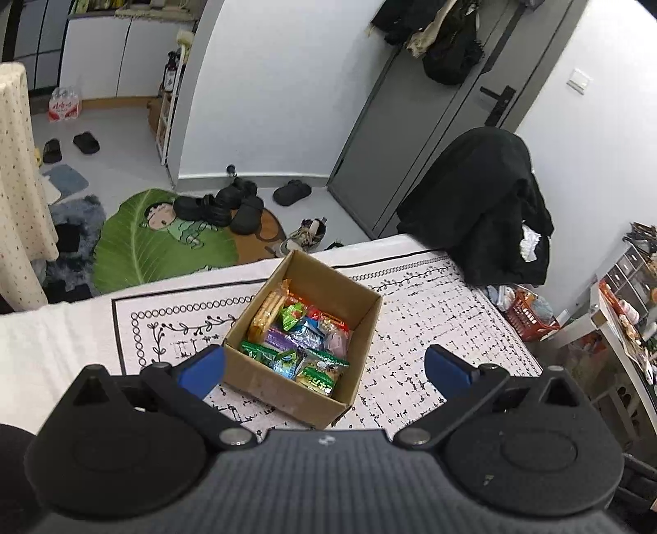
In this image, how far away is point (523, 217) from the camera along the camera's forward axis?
74.0 cm

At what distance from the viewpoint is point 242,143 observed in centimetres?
129.6

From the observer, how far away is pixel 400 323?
21.80 inches

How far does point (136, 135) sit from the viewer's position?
1441mm

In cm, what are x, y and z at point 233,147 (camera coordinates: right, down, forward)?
(-42.5, -58.5, 128.4)

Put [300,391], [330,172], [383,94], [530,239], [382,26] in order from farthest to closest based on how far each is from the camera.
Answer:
[330,172]
[383,94]
[382,26]
[530,239]
[300,391]

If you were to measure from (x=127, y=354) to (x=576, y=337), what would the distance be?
958 mm

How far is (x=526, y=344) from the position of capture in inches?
27.46

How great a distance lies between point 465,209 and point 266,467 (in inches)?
29.32

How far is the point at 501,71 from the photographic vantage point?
0.898 meters

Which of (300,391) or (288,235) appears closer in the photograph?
(300,391)

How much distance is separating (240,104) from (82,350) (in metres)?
1.180

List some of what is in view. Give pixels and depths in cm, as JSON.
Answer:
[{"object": "black coat", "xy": [488, 205], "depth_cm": 64.3}, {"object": "green leaf mat", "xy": [160, 242], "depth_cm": 102.7}, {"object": "open cardboard box", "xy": [282, 391], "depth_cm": 31.3}]

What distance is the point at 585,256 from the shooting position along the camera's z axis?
804mm

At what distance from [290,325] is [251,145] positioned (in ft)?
3.907

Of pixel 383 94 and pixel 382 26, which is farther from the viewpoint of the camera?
pixel 383 94

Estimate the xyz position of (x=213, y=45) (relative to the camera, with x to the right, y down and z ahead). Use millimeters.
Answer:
(-421, -862, 856)

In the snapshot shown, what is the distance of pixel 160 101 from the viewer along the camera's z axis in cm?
149.7
